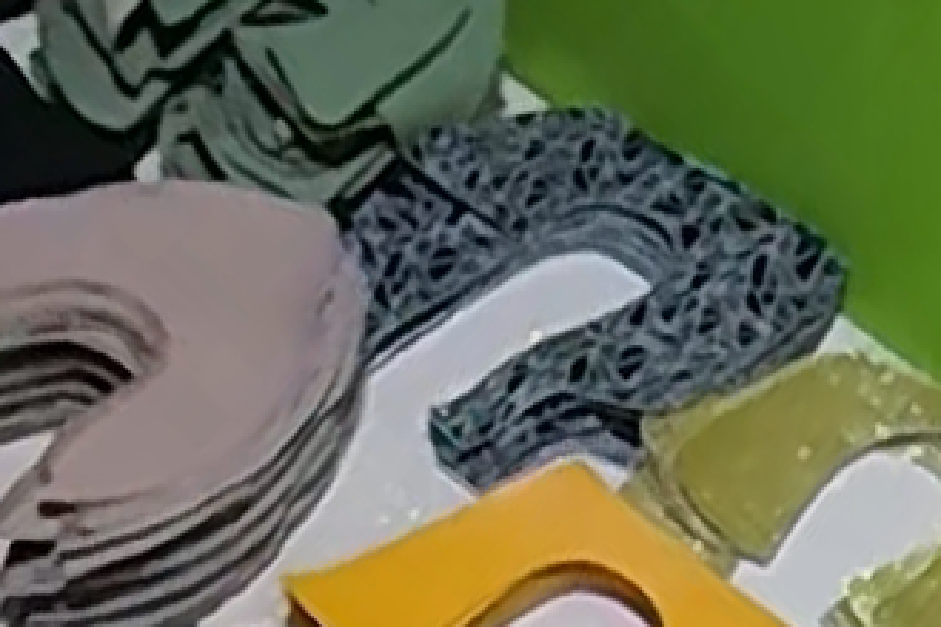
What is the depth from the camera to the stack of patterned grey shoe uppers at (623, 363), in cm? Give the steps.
Opposite edges: (367, 284), (847, 284)
Real size across the line of sight ≈ 19.9 cm
Apparent size = 847 - 367 = 480 px
Focal length ≈ 2010 px
Depth = focal length · real size / apparent size = 2010 · 19.9 / 480 = 83.3 cm
